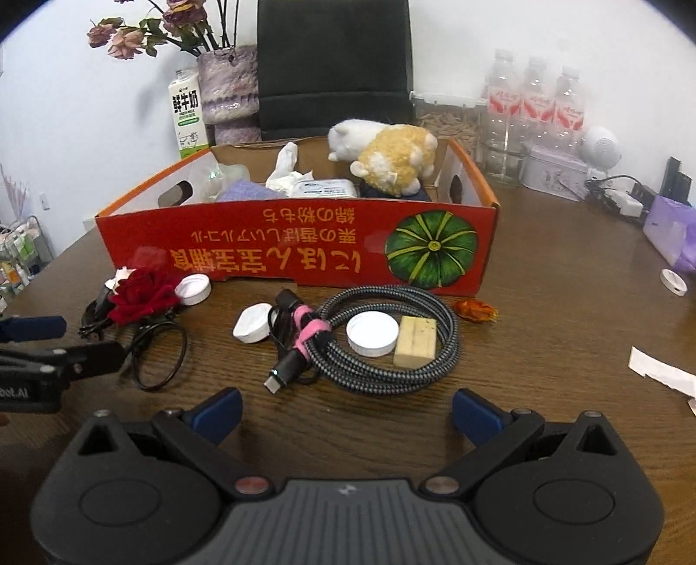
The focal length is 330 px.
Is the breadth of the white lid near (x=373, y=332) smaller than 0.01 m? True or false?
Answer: False.
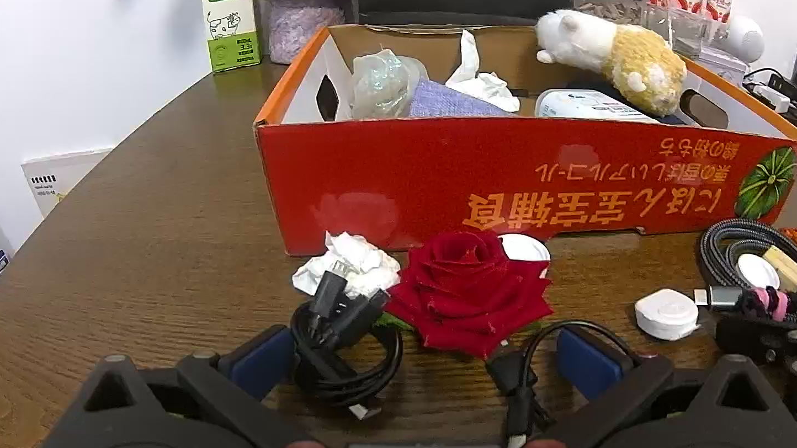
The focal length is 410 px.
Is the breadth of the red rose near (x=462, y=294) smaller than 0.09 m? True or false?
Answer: True.
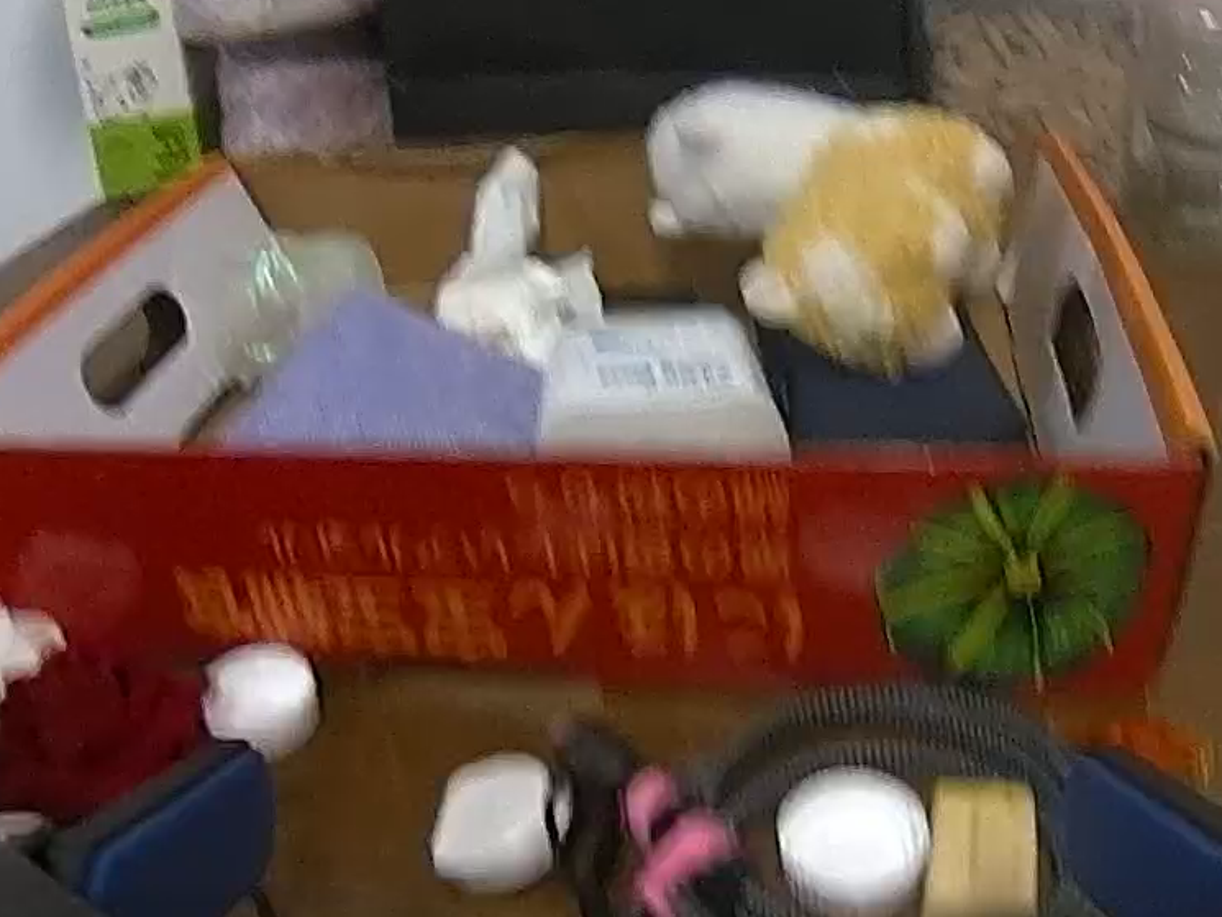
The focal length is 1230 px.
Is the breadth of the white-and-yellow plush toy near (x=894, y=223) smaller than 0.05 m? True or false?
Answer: False.
